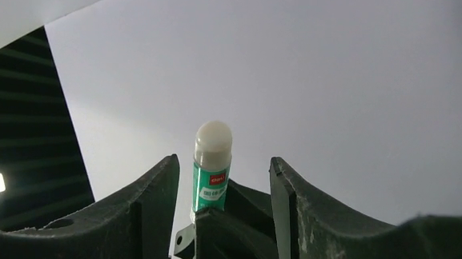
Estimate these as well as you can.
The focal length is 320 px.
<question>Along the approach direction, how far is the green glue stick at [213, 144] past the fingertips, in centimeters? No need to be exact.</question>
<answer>about 1 cm</answer>
